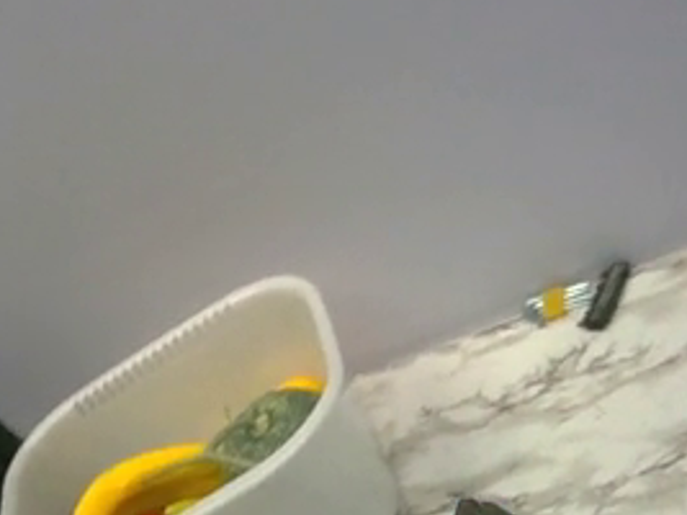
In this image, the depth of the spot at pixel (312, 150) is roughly 0.882 m.
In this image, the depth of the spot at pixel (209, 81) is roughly 0.853 m.
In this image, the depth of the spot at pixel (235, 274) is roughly 0.959 m.
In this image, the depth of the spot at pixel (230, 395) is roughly 0.926 m.
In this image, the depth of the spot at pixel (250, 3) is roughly 0.816 m.
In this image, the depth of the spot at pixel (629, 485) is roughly 0.719 m.
